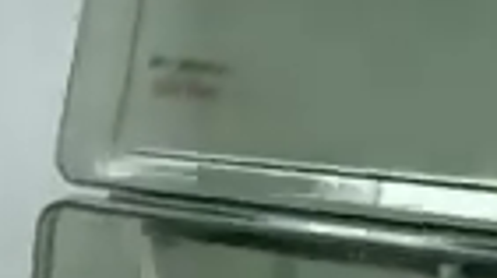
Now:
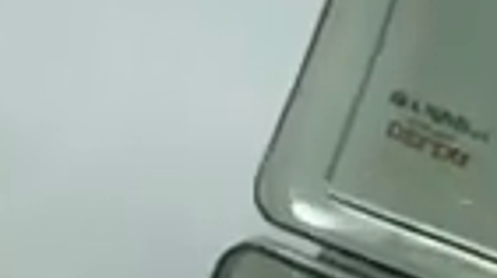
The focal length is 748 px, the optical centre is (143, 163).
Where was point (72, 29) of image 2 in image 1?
out of view
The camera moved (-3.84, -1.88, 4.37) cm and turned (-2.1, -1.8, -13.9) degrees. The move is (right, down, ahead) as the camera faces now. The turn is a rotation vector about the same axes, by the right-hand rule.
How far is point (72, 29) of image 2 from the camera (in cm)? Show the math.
Same point in image 1: out of view, so can't triangulate
Depth by eye: about 24.6 cm
